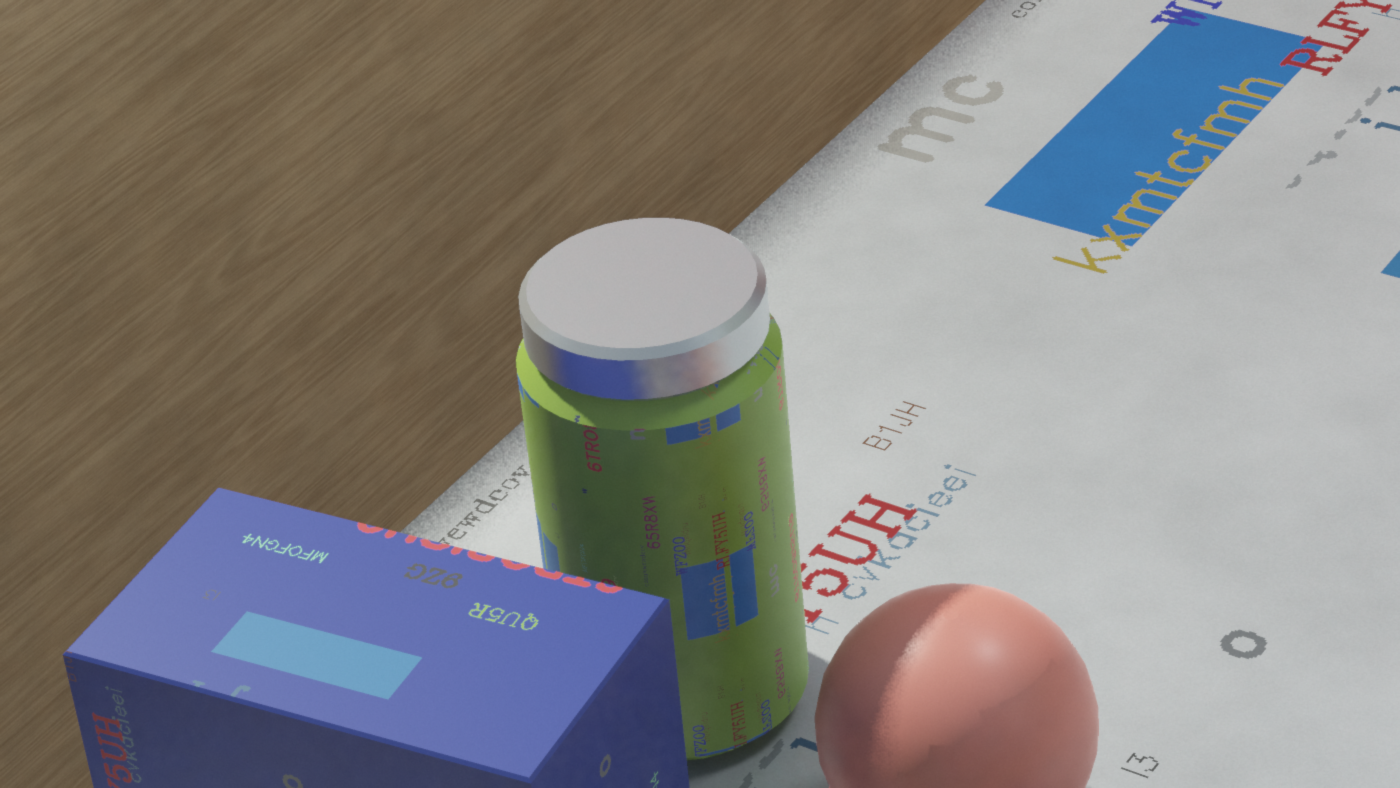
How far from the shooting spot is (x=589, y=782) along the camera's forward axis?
0.815 meters

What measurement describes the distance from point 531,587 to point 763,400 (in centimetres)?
7.1

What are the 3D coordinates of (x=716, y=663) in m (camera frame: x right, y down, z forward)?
(0.004, 0.065, 0.892)

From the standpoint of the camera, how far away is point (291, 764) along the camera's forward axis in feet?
2.695

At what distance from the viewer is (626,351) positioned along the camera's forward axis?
84.2 cm

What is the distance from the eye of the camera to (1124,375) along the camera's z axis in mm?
1034

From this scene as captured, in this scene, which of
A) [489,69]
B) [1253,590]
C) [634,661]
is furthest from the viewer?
[489,69]

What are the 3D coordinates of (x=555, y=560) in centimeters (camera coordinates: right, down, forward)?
(-3.5, 4.0, 89.0)

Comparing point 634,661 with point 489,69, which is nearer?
point 634,661

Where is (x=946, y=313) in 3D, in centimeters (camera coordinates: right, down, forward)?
(7.1, -2.3, 106.5)

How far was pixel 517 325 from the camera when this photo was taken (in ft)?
4.744

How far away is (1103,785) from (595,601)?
0.144 m

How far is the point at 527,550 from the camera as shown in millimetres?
990

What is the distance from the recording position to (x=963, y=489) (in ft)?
3.271

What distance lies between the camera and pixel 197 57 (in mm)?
1234

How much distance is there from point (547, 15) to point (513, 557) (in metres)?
0.457

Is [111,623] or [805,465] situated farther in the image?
[805,465]

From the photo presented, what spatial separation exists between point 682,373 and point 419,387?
564 mm

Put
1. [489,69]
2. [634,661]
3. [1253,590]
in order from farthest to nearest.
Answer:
[489,69] → [1253,590] → [634,661]

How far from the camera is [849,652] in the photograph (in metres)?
0.857

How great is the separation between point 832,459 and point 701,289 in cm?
16.3

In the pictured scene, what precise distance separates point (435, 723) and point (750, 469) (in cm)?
10.8

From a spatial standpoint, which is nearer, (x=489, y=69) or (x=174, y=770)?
(x=174, y=770)
